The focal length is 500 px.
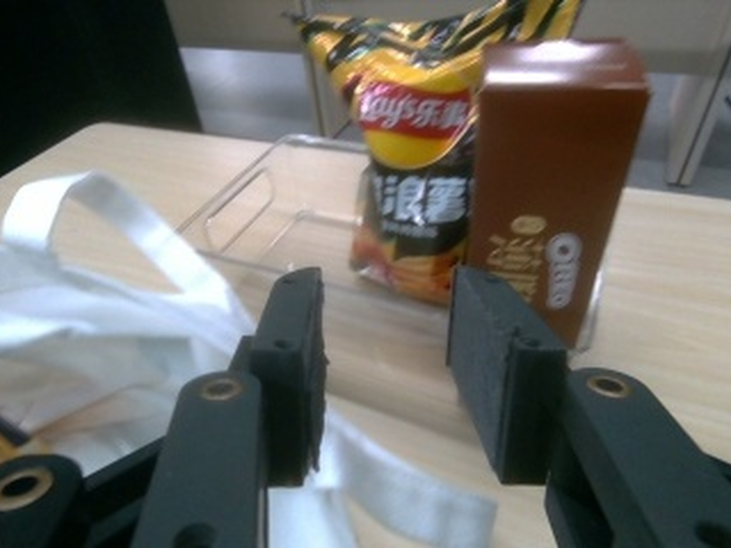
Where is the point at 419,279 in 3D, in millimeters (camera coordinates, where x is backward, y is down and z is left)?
(-301, 3, -32)

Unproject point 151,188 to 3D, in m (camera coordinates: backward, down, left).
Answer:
(-0.523, -0.092, 0.230)

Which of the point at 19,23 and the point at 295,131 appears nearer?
the point at 19,23

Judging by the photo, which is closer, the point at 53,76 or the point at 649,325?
the point at 649,325

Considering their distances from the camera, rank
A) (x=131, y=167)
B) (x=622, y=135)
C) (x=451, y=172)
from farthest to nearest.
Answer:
(x=131, y=167) > (x=451, y=172) > (x=622, y=135)

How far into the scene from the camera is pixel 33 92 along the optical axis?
126.7cm

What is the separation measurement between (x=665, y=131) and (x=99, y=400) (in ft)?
6.392

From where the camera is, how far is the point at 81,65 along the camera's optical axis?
1.359 meters

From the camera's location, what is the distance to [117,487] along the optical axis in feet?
0.200

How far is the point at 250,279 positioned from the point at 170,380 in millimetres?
117

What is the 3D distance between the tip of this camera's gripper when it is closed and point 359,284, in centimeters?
27.3

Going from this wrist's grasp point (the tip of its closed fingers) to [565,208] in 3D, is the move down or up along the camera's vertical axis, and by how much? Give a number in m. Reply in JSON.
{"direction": "up", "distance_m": 0.032}

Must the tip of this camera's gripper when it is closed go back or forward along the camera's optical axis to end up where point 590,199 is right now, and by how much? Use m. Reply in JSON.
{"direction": "forward", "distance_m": 0.075}

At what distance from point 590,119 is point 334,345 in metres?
0.223

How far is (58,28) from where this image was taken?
128.6 cm

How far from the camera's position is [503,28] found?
24.8 cm

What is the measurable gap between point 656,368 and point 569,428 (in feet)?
0.936

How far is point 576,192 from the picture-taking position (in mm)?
187

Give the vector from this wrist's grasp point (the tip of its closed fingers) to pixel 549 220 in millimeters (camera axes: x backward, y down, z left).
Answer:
(-85, -28, -68)

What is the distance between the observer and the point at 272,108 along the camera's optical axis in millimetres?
2074

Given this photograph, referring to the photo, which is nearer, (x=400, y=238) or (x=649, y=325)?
(x=400, y=238)

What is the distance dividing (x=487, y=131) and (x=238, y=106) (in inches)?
84.23

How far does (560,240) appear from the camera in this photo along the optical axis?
0.203 meters

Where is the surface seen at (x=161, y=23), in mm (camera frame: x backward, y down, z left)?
(-1285, -663, 542)

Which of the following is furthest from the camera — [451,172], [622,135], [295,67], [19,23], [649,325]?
[295,67]

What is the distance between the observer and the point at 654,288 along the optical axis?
358 millimetres

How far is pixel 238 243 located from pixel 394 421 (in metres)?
0.223
